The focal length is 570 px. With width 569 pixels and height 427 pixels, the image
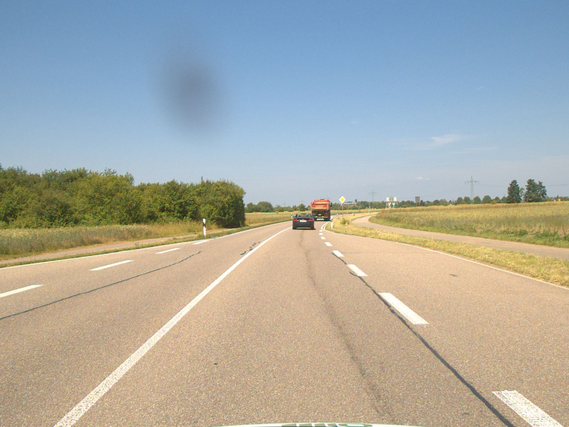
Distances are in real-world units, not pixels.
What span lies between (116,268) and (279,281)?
16.8 feet

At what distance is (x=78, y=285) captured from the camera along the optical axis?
11.8m

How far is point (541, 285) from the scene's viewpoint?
11876mm

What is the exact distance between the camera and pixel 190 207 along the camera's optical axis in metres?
63.4

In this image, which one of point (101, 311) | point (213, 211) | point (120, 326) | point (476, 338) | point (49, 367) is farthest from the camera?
point (213, 211)

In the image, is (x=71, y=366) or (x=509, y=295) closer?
(x=71, y=366)

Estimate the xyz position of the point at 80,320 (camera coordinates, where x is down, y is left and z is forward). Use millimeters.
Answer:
(1426, 2845, 8095)

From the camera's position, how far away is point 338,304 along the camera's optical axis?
9.54 meters

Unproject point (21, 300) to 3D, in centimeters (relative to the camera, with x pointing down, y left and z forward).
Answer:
(140, 444, 981)

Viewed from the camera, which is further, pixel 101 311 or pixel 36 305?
pixel 36 305

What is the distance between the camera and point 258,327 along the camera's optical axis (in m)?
7.54

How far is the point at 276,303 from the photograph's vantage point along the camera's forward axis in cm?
957

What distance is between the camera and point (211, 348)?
21.3 ft

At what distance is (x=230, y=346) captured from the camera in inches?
257

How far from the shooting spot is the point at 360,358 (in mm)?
6052

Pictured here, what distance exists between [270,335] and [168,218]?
2199 inches

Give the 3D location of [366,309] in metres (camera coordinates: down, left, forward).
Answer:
(1.44, -1.29, 9.06)

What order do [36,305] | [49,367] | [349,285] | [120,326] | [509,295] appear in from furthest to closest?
1. [349,285]
2. [509,295]
3. [36,305]
4. [120,326]
5. [49,367]

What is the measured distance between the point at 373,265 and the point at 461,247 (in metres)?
9.58

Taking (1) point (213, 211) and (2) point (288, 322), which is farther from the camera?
(1) point (213, 211)

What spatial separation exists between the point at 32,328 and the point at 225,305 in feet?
9.65

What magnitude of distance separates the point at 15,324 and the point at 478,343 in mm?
5988

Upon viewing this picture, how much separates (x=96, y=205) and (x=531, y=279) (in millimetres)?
49689
